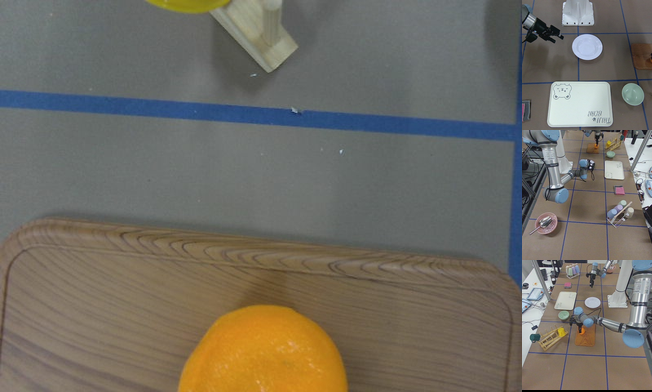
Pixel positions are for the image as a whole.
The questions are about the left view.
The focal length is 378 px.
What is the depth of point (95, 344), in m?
0.205
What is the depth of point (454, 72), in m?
0.222
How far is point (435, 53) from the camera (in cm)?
22.1
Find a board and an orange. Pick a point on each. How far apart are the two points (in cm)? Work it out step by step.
Board: pixel (98, 295), depth ≈ 20.5 cm
Orange: pixel (262, 349), depth ≈ 16.7 cm
Gap across the image ≈ 9.0 cm
Depth gap = 20.5 - 16.7 = 3.8 cm
Straight-line distance = √(gap across the image² + depth gap²) = √(9.0² + 3.8²) = 9.8 cm
